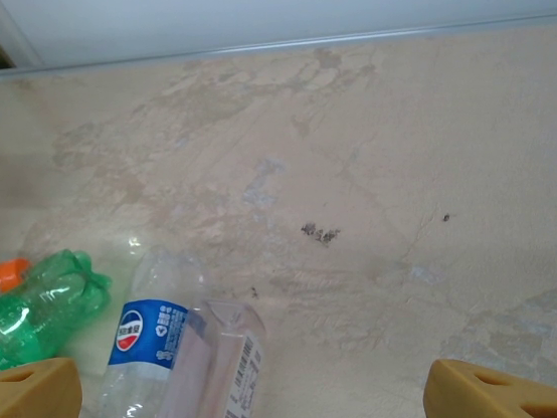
<question>To keep a tool well away from the green bottle at pixel 20,312, on which side of the blue-labelled bottle at pixel 136,348 should it wait, right or left in the image?</question>
<answer>right</answer>
<question>To slide the green bottle at pixel 20,312 toward the centre of the photo, which side of it should I push, right or left?</question>
<answer>left</answer>
